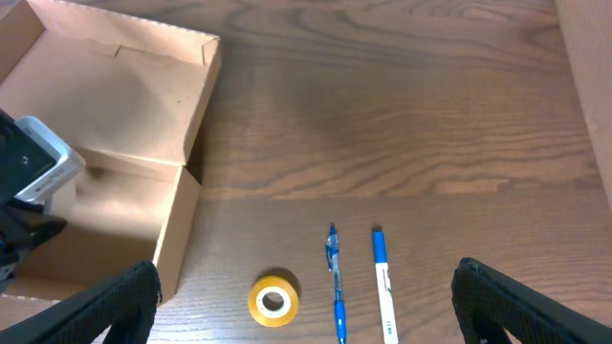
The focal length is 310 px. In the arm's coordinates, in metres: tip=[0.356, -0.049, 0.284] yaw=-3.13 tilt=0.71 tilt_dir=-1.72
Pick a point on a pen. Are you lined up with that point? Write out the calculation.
Pen: at (332, 247)
Where the gripper would land if lowered straight down: (271, 262)
Gap right in the image ≈ 0.073 m
Gap up in the image ≈ 0.017 m
Image right, in the arm's axes = (cos(yaw), sin(yaw)) = (cos(-3.13), sin(-3.13)) = (-1.000, -0.012)
Image up, in the arm's axes = (-sin(yaw), cos(yaw)) = (0.012, -1.000)
Move = gap right × image right + gap up × image up = 0.073 × (-1.000, -0.012) + 0.017 × (0.012, -1.000) = (-0.073, -0.018) m
New position = tip + move = (0.356, -0.049) + (-0.073, -0.018) = (0.283, -0.067) m
Distance to move = √((-0.073)² + (-0.018)²) = 0.075 m
Lined up (within 0.02 m)? 0.075 ≥ 0.02, so no
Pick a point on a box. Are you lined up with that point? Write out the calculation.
Box: at (109, 73)
Where the gripper would land if lowered straight down: (271, 262)
Gap right in the image ≈ -0.180 m
Gap up in the image ≈ 0.193 m
Image right, in the arm's axes = (cos(yaw), sin(yaw)) = (cos(-3.13), sin(-3.13)) = (-1.000, -0.012)
Image up, in the arm's axes = (-sin(yaw), cos(yaw)) = (0.012, -1.000)
Move = gap right × image right + gap up × image up = -0.180 × (-1.000, -0.012) + 0.193 × (0.012, -1.000) = (0.182, -0.191) m
New position = tip + move = (0.356, -0.049) + (0.182, -0.191) = (0.538, -0.240) m
Distance to move = √(0.182² + (-0.191)²) = 0.264 m
Lined up (within 0.02 m)? 0.264 ≥ 0.02, so no
